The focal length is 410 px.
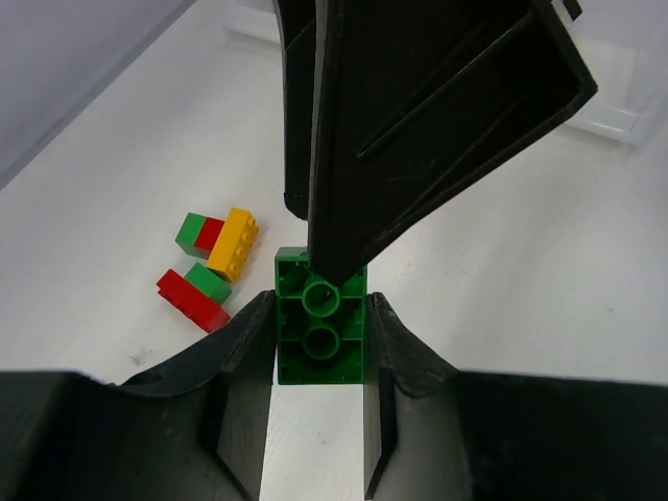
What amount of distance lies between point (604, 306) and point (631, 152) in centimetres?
18.2

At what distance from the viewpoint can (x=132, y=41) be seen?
0.53 m

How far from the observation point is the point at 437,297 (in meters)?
0.37

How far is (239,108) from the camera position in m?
0.47

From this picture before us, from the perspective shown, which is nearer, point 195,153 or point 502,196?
point 502,196

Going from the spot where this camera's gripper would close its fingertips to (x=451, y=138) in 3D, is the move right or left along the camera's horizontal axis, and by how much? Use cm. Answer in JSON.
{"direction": "right", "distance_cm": 3.6}

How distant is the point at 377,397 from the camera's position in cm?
8.3

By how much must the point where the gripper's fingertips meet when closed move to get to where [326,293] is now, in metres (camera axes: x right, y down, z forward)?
(0.004, -0.004, -0.009)

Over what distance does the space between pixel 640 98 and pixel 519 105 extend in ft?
1.47

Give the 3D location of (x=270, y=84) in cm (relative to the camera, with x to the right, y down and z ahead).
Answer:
(-7.1, -20.7, 48.6)

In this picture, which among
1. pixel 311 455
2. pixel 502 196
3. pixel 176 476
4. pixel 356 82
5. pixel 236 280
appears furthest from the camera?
pixel 502 196

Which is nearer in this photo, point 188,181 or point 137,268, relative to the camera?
point 137,268

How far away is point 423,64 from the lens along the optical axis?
93 mm

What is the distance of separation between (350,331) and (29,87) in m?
0.51

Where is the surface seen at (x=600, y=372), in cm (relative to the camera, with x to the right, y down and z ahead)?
(22.7, 9.7, 33.9)

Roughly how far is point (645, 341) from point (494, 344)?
0.425 ft

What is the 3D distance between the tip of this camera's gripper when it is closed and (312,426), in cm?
21.9

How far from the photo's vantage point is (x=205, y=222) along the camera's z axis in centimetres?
37.9

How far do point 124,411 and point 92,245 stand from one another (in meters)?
0.42

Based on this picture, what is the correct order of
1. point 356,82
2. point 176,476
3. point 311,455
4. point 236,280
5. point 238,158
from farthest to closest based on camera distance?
point 238,158
point 236,280
point 311,455
point 356,82
point 176,476

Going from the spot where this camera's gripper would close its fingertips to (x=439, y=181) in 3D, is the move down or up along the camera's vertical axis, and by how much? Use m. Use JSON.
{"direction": "up", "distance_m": 0.037}

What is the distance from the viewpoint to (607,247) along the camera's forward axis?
383mm

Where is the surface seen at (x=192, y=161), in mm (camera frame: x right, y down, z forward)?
(-150, -105, 446)

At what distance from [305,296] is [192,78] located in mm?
458

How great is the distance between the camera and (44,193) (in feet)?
1.44

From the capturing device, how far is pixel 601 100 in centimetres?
44.9

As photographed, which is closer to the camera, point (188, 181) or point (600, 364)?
point (600, 364)
